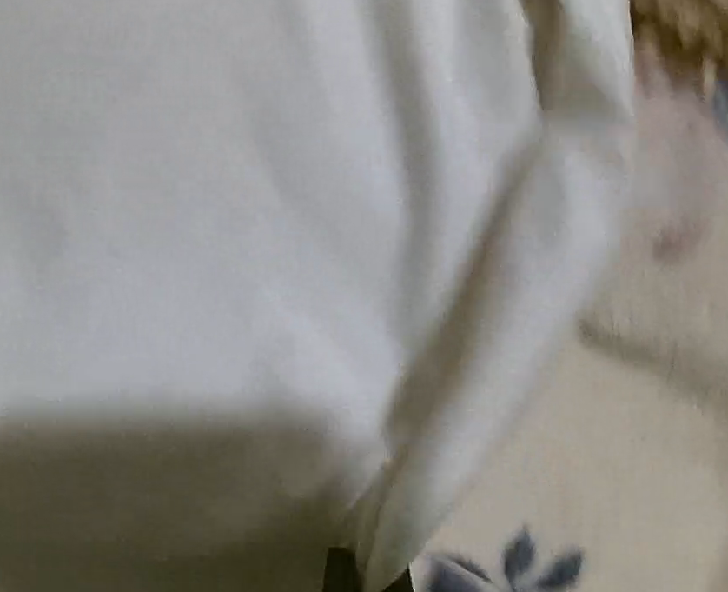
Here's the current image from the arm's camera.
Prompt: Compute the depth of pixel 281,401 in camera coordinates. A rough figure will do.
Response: Roughly 6 inches from the viewpoint.

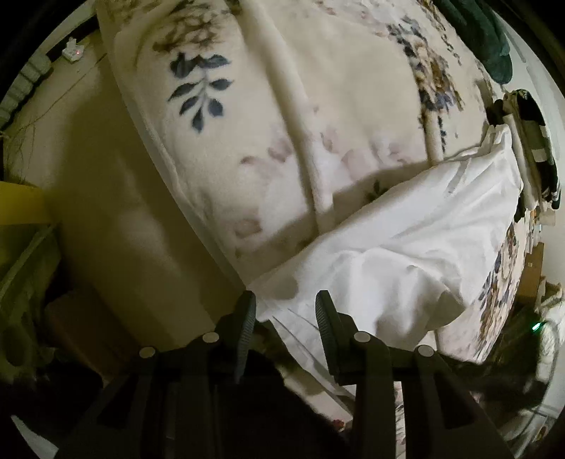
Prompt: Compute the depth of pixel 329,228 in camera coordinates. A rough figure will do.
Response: Roughly 7 inches from the viewpoint.

